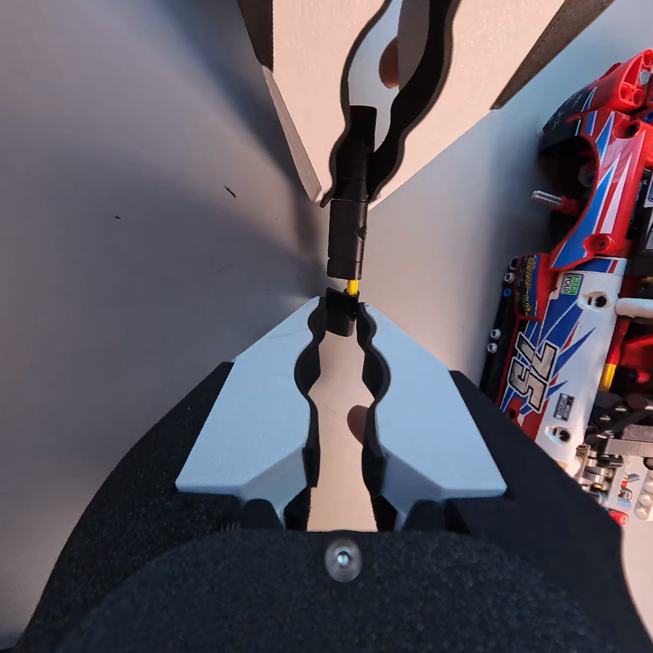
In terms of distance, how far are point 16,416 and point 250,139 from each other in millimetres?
151

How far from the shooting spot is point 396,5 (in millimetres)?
149

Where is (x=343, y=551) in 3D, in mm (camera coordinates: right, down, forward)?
(3, 36, 51)

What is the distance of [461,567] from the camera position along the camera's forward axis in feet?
0.154

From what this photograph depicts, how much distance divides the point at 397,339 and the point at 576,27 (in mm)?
90

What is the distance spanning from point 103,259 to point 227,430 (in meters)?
0.107

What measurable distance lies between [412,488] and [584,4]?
11.6 centimetres

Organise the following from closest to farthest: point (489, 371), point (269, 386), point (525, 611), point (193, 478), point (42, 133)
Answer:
1. point (525, 611)
2. point (193, 478)
3. point (269, 386)
4. point (42, 133)
5. point (489, 371)

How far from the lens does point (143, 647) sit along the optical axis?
42mm

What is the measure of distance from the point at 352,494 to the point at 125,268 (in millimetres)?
157

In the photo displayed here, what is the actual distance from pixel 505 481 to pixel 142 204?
0.519 ft

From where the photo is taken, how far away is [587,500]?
0.058m

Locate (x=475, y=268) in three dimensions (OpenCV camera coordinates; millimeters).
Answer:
(83, -32, 175)

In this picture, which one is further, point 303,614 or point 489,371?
point 489,371

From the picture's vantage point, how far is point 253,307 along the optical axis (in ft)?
0.507

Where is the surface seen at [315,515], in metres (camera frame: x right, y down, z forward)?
(-0.006, 0.102, 0.175)

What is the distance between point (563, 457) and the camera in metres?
0.145

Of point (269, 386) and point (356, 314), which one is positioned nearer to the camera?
point (269, 386)

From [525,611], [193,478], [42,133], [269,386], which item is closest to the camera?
[525,611]

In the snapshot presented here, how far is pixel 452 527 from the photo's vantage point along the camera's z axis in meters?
0.060

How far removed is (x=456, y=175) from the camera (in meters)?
0.165

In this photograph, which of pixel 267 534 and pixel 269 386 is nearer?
pixel 267 534

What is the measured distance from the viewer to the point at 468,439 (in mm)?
71
